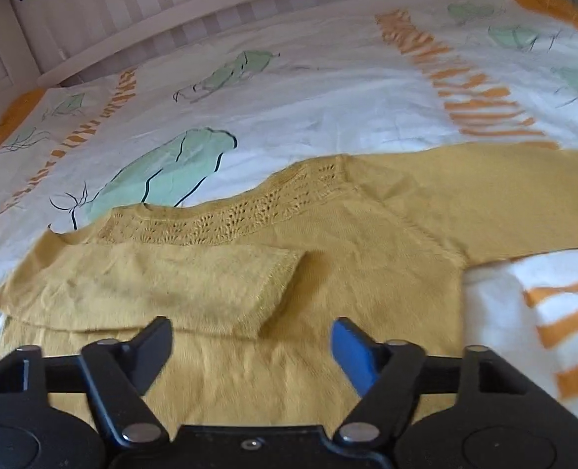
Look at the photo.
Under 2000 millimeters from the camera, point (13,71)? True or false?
True.

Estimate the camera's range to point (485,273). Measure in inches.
7.5 inches.

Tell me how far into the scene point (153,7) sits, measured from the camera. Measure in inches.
38.7 inches.

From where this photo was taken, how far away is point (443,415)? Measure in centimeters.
5.9 centimeters.

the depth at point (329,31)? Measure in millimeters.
843 millimeters.

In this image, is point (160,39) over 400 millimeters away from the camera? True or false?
True.

